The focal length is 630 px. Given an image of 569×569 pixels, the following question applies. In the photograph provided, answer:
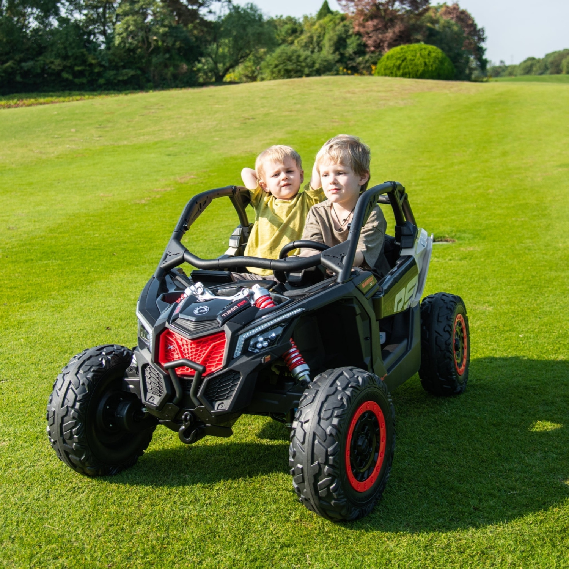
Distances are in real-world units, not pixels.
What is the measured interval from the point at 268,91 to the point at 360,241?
25036mm

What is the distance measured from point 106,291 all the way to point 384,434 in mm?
4380

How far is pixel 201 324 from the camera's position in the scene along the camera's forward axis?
268 centimetres

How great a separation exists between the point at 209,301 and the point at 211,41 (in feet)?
130

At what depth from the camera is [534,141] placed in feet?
56.6

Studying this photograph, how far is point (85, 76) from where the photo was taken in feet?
106

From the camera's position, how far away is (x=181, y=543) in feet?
8.48

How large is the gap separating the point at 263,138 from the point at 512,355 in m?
14.7

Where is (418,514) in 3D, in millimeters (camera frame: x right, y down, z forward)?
(587, 1007, 2758)

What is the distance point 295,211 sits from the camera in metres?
3.82

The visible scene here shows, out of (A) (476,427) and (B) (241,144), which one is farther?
(B) (241,144)

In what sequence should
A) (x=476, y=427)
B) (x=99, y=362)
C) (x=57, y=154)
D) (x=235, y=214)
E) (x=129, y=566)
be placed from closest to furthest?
(x=129, y=566) → (x=99, y=362) → (x=476, y=427) → (x=235, y=214) → (x=57, y=154)

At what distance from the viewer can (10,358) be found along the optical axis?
4754 millimetres

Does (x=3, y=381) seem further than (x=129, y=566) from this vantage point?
Yes

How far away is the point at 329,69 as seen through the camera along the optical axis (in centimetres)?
3453

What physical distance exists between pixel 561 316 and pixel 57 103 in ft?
80.0

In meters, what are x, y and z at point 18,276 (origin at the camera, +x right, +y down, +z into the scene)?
(-3.01, -0.09, 7.15)

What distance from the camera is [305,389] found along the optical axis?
2.75 m

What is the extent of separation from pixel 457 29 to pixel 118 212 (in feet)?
120

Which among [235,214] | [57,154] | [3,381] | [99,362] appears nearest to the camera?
[99,362]

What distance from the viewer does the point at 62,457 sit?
296 centimetres

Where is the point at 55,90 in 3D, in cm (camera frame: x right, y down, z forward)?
(-1143, -970, 3158)

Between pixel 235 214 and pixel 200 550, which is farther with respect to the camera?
pixel 235 214
